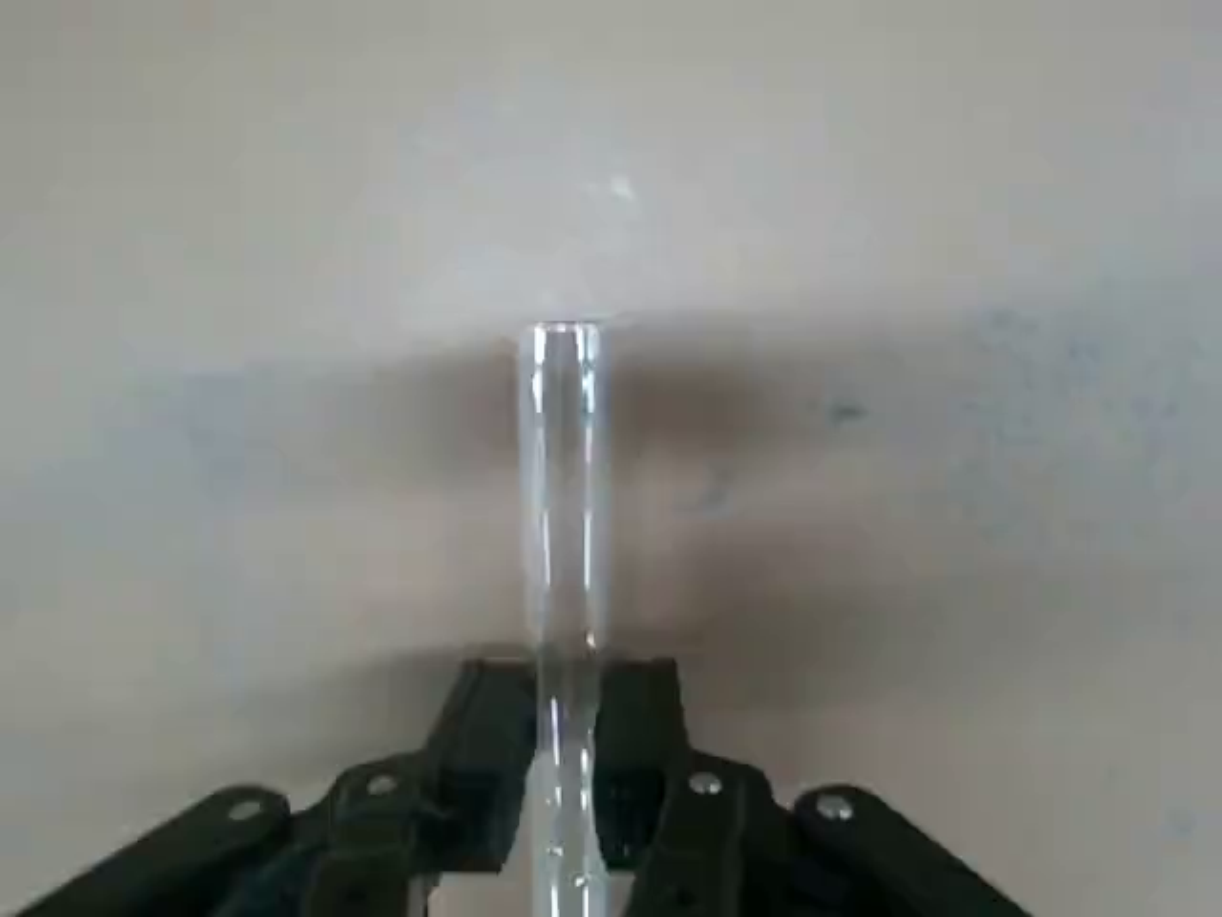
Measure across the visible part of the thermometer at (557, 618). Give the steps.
Real size ≈ 1.9 cm
Edge pixels: (528, 619), (607, 618)
Size in pixels = √((607 − 528)² + (619 − 618)²) = 79 px
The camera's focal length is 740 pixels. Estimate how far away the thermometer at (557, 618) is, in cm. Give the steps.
Depth = focal length × real size / size in pixels = 740 × 1.9 / 79 = 17.8 cm
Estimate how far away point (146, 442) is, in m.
0.173
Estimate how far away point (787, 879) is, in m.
0.092
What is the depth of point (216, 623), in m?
0.180
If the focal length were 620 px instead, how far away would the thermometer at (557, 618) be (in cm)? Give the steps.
Depth = focal length × real size / size in pixels = 620 × 1.9 / 79 = 14.9 cm
